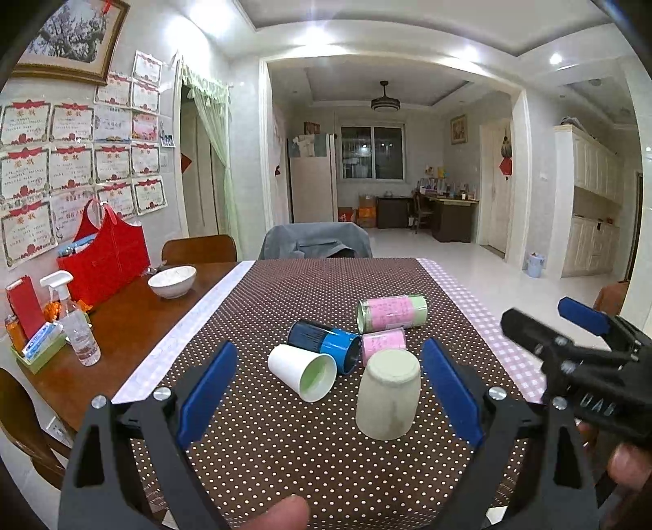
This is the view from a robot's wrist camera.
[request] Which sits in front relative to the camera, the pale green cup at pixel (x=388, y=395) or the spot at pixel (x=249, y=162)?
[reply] The pale green cup at pixel (x=388, y=395)
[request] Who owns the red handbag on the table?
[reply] I can't tell from the photo who owns the red handbag.
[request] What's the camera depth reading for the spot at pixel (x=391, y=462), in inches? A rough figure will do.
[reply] 9 inches
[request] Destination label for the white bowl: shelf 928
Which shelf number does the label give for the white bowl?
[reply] The label gives shelf 928 for the white bowl.
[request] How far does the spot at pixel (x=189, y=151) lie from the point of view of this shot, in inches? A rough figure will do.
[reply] 80 inches
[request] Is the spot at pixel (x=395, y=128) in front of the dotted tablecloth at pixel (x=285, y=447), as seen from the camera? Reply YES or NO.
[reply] NO
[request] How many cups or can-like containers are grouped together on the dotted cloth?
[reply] Five containers
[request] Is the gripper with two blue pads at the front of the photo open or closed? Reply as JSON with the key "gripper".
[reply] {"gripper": "open"}
